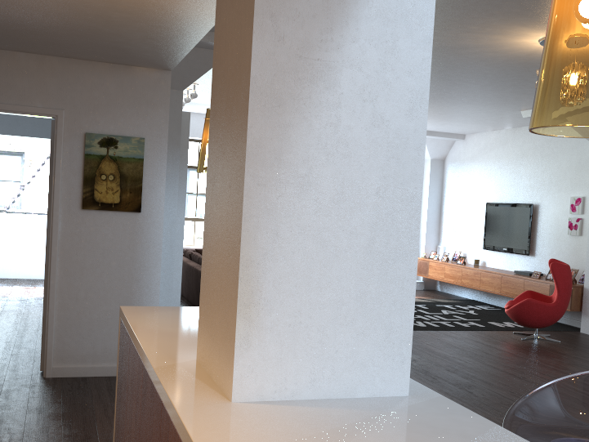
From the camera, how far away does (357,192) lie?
2.30m

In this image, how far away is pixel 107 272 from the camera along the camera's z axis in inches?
232

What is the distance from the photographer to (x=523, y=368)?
23.2ft

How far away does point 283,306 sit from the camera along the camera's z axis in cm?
224

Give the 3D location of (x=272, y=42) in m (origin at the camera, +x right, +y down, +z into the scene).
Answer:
(-0.07, -0.53, 2.20)

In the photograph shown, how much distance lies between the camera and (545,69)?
40.4 inches

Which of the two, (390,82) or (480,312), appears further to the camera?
(480,312)

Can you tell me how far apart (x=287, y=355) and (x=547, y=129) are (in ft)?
4.39

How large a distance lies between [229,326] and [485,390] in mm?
4378

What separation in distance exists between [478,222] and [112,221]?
835 cm

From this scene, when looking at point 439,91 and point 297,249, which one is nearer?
point 297,249

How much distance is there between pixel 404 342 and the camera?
2371 millimetres

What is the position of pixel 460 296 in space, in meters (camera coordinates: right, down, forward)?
(3.04, 1.39, 13.10)

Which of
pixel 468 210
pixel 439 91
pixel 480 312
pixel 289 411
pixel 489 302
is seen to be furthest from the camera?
pixel 468 210

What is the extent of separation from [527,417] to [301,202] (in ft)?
3.34

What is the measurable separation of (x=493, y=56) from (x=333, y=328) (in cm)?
519

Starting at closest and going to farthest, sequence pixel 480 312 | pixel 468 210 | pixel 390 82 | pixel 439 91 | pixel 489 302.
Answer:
pixel 390 82 → pixel 439 91 → pixel 480 312 → pixel 489 302 → pixel 468 210

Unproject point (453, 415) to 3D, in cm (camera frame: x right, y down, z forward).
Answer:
(49, 59, 217)

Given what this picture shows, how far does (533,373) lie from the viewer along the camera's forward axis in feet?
22.4

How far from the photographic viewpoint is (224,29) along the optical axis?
2577mm

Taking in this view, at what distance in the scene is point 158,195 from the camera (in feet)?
19.7

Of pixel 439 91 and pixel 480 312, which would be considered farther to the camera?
pixel 480 312

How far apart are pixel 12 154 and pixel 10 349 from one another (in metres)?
21.9
